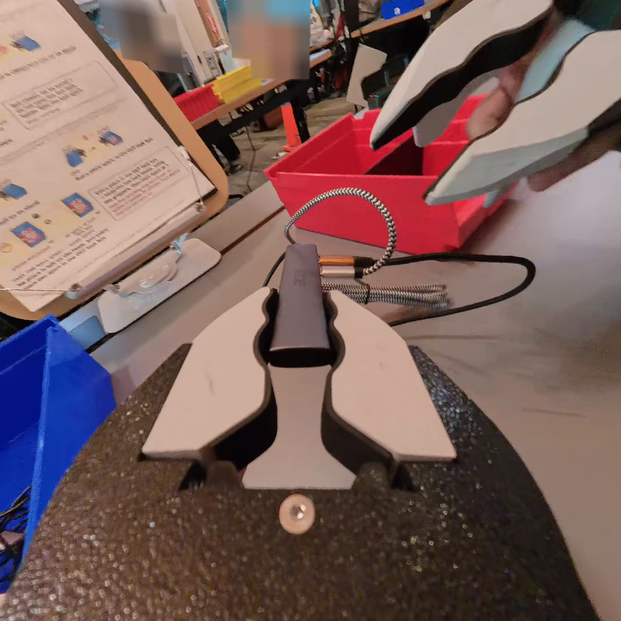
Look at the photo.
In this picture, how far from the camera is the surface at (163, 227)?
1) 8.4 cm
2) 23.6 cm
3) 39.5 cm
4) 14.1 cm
3
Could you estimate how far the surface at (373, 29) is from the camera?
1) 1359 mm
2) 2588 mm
2
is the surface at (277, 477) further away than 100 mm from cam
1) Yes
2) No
1
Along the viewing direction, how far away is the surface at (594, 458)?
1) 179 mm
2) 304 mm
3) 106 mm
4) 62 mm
1
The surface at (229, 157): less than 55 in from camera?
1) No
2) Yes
1
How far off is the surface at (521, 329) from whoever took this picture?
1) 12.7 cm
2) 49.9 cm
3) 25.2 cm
3
